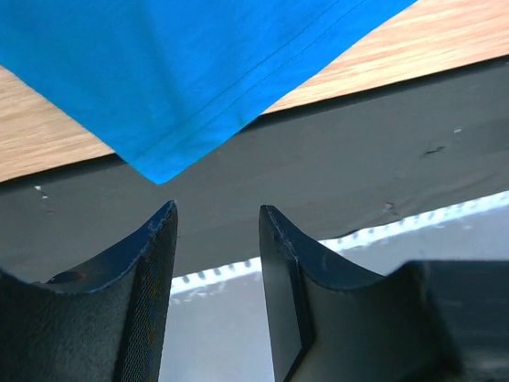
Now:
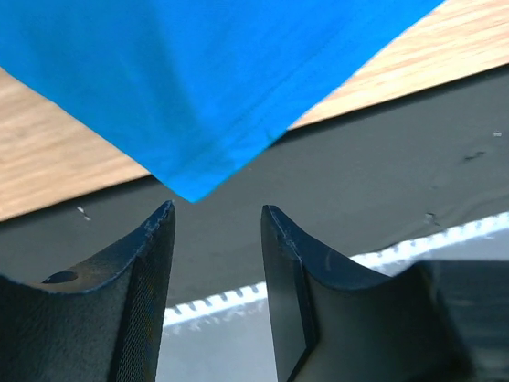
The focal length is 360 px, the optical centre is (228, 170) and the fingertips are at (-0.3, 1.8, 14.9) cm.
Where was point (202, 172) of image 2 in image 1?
[170, 154]
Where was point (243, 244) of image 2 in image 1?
[207, 227]
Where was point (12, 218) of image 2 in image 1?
out of view
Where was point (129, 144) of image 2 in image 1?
[96, 122]
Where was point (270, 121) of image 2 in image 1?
[243, 105]
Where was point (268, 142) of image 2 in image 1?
[240, 126]
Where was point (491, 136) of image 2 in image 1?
[451, 132]
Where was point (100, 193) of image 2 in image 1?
[57, 171]
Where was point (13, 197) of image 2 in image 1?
out of view
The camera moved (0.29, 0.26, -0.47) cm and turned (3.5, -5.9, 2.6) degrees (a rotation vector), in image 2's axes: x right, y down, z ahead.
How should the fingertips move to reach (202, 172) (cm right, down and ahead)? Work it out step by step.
Same point in image 1: (170, 154)
Lens distortion: small
With the camera's turn undone = (170, 154) rotated by (-3.5, 5.9, -2.6) degrees = (207, 178)
Parallax in y = 178 − 172 = 6 px, too small to triangulate
Depth by eye ≈ 17.2 cm
Right of the camera = (x − centre x) × depth / focal length = (202 − 228) × 17.2 / 360 = -1.2 cm
Down from the camera = (y − centre y) × depth / focal length = (172 − 170) × 17.2 / 360 = 0.1 cm
Offset = (right, down, depth) − fingertips = (-1.2, 0.1, 17.2) − (-0.3, 1.8, 14.9) = (-0.9, -1.7, 2.3) cm
If I closed now, would that point be between the fingertips? no
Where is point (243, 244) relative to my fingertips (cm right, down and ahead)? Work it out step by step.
Same point in image 1: (207, 227)
Lens distortion: small
With the camera's turn undone = (207, 227) rotated by (-3.5, 5.9, -2.6) degrees = (247, 250)
Parallax in y = 250 − 244 = 6 px, too small to triangulate
Depth by eye ≈ 21.1 cm
Right of the camera = (x − centre x) × depth / focal length = (243 − 228) × 21.1 / 360 = 0.9 cm
Down from the camera = (y − centre y) × depth / focal length = (244 − 170) × 21.1 / 360 = 4.3 cm
Offset = (right, down, depth) − fingertips = (0.9, 4.3, 21.1) − (-0.3, 1.8, 14.9) = (1.2, 2.5, 6.2) cm
If I closed now, would that point be between the fingertips? no
